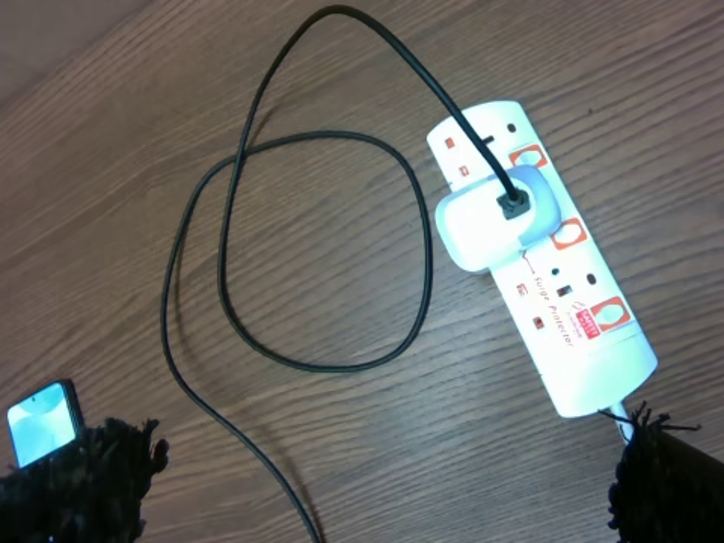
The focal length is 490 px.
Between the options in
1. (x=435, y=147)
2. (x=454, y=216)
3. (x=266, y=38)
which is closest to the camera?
(x=454, y=216)

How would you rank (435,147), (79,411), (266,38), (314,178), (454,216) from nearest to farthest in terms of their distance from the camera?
(454,216) < (435,147) < (314,178) < (266,38) < (79,411)

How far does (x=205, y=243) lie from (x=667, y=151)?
349 millimetres

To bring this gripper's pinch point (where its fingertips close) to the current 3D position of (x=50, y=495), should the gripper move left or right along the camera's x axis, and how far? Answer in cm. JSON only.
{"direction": "left", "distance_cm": 4.9}

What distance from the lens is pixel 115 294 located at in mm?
445

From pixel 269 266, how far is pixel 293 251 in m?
0.024

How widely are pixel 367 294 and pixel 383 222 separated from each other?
2.16 inches

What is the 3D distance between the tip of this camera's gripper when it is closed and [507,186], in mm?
181

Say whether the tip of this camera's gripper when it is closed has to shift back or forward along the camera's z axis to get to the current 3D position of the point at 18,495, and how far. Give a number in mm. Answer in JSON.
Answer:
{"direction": "back", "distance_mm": 29}

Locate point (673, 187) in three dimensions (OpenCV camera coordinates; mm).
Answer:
(197, -53, 297)

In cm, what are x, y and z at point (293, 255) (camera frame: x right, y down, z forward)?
(-5.3, -1.2, 38.7)

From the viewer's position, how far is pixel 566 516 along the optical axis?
0.991 feet

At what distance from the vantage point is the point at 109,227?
45.4cm

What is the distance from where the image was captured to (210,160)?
42.3 centimetres

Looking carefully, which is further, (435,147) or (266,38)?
(266,38)

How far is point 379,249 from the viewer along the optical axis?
14.29 inches

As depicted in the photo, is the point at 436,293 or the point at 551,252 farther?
the point at 436,293

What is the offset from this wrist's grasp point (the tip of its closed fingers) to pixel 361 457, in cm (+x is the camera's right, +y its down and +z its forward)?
(-0.5, 10.0, 25.8)

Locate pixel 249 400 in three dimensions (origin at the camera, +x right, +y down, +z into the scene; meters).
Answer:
(-0.087, 0.101, 0.388)

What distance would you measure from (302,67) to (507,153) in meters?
0.191

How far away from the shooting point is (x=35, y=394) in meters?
0.454

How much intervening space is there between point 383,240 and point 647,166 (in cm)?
18.3

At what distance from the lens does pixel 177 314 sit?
0.420 metres

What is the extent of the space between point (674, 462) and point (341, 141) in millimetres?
340

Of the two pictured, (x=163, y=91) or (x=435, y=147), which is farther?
(x=163, y=91)

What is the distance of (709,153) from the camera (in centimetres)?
29.1

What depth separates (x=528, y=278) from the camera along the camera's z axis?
29.8 cm
